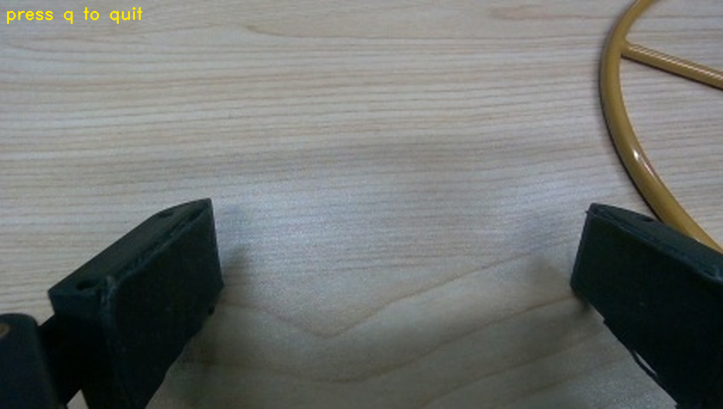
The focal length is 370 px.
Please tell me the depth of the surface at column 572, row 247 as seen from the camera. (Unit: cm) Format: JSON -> {"answer_cm": 13.6}
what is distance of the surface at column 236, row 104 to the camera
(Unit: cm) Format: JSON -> {"answer_cm": 15.3}
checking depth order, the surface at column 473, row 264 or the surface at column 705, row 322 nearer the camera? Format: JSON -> {"answer": "surface at column 705, row 322"}
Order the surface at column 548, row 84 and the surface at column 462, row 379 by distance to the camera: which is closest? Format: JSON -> {"answer": "surface at column 462, row 379"}
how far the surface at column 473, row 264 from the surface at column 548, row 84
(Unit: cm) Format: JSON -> {"answer_cm": 9.3}
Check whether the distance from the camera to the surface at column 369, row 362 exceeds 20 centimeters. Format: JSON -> {"answer": false}
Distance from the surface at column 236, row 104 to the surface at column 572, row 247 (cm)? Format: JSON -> {"answer_cm": 14.3}
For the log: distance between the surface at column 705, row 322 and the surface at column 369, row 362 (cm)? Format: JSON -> {"answer_cm": 8.5}
